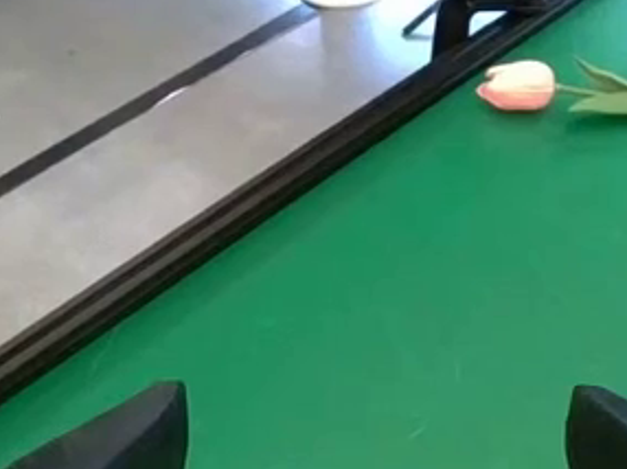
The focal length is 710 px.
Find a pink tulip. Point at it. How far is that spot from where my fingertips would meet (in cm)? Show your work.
Where the fingertips would meet: pixel (372, 419), depth ~ 11.0 cm
Pink tulip: pixel (518, 88), depth ~ 50.0 cm
Forward = object depth - fingertip depth = 50.0 - 11.0 = 39.0 cm
Right of the fingertips ~ 13.9 cm
Down from the fingertips ~ -16.5 cm
Distance = sqrt(forward**2 + right**2 + down**2) = sqrt(39.0**2 + 13.9**2 + (-16.5)**2) = 44.6 cm
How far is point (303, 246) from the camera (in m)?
0.448
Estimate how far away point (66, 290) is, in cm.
155.2
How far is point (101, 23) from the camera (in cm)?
227.4
